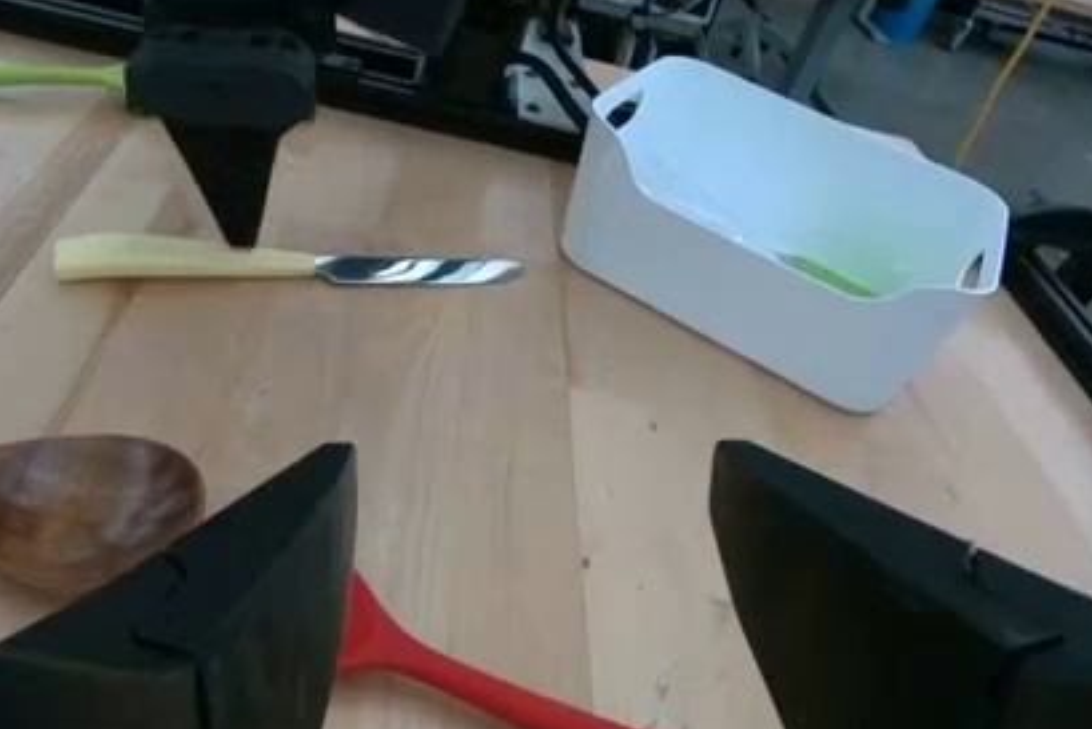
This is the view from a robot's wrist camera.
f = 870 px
In this photo, the way the knife at (108, 255) must go, left or right, to reach the white bin at (730, 185) is right.
Since the wooden spoon at (73, 506) won't move, the white bin at (730, 185) must go to the left in the image to meet it.
In terms of distance from the viewer, the white bin at (730, 185) is, compared with the wooden spoon at (73, 506), farther.
The white bin at (730, 185) is the target; the vertical direction the wooden spoon at (73, 506) needs to travel in the image is up.
Toward the knife at (108, 255), the wooden spoon at (73, 506) must move in the image in this vertical direction: up.
